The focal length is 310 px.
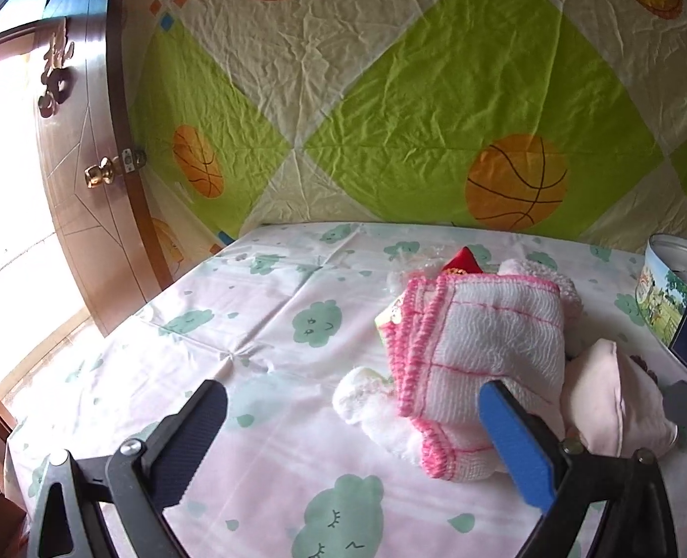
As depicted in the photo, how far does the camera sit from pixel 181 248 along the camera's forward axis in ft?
2.32

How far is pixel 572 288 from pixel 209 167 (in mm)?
598

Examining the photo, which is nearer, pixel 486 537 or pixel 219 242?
pixel 486 537

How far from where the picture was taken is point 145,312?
331 mm

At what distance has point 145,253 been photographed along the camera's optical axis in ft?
1.98

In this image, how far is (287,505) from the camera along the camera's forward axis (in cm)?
13.0

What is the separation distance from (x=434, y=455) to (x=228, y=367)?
18.3 cm

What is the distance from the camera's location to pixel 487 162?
13.38 inches

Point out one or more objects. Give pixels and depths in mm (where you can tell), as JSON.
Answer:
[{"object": "cloud-print sheet", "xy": [242, 335], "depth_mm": 273}, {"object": "brass knob", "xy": [101, 174]}, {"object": "pale pink pouch", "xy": [603, 399]}]

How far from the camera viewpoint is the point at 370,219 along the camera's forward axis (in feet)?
1.57

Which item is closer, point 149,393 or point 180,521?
point 180,521

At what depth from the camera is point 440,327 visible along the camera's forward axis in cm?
15.1

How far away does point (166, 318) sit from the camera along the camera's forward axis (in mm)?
315

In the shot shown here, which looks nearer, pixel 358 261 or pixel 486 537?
pixel 486 537

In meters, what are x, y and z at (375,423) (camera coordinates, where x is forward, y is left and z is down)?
(0.151, -0.017, 0.078)

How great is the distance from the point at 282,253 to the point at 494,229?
31.7cm

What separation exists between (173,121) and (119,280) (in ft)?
1.66

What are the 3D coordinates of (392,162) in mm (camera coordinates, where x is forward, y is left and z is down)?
(391, -66, -161)
